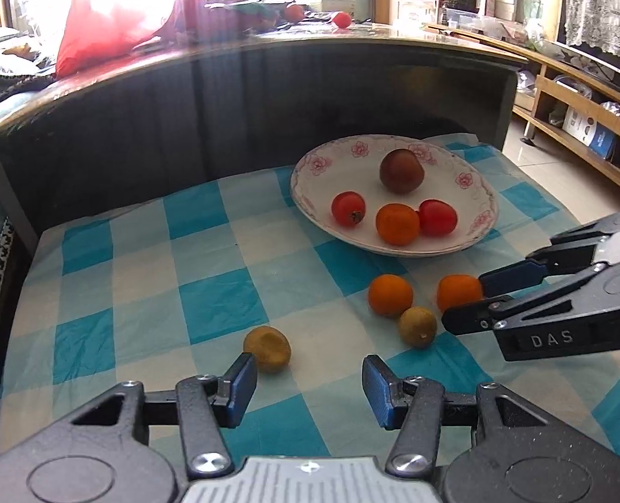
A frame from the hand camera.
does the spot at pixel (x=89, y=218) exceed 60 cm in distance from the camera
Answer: Nope.
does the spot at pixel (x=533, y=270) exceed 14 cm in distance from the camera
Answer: Yep.
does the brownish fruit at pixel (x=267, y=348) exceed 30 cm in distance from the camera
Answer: Nope.
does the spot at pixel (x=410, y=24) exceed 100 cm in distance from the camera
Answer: Yep.
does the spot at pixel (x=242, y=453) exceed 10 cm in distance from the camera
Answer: Yep.
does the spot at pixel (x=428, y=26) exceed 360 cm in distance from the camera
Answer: Nope.
